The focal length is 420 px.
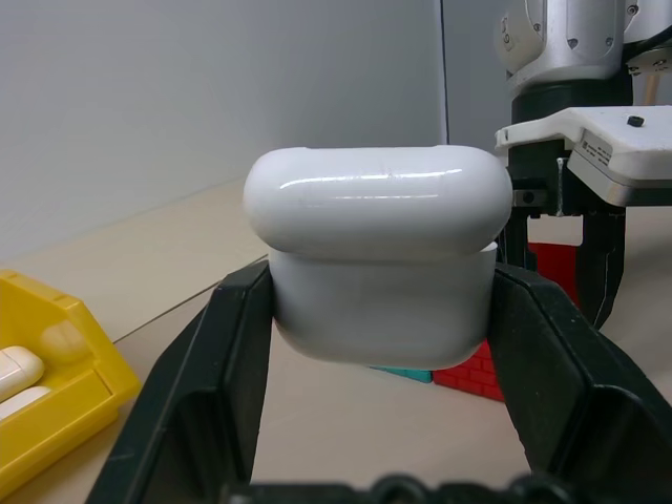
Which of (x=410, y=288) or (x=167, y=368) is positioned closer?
(x=167, y=368)

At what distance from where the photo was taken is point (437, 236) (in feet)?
0.239

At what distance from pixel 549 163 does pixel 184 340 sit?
18.4cm

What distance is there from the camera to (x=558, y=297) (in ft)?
0.248

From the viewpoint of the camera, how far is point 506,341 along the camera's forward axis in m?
0.084

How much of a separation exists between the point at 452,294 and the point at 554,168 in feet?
0.456

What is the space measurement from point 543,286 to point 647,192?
0.094 meters

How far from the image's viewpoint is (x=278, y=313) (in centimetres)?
9.6

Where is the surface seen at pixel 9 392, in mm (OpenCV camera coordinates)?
(-210, 88, 263)

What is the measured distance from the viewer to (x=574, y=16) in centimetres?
19.6

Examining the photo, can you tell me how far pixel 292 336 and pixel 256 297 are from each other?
0.052 ft

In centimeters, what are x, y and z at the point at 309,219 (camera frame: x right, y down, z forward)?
(-0.5, -0.6, 7.5)

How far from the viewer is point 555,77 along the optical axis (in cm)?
20.7

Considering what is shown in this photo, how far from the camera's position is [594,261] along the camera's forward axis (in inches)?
8.35

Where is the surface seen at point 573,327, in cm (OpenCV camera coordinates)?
(3.9, 1.2, 6.8)

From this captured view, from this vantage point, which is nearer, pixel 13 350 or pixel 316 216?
pixel 316 216

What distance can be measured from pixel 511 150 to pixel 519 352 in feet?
0.531

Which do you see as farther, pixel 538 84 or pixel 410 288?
pixel 538 84

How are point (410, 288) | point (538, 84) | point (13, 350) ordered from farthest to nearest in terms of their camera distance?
point (13, 350) > point (538, 84) > point (410, 288)

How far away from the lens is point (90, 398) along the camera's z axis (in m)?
0.211

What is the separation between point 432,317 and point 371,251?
2.2 centimetres

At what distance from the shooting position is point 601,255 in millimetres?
208

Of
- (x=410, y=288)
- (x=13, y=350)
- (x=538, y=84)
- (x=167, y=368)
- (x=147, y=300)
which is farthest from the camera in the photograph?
(x=147, y=300)
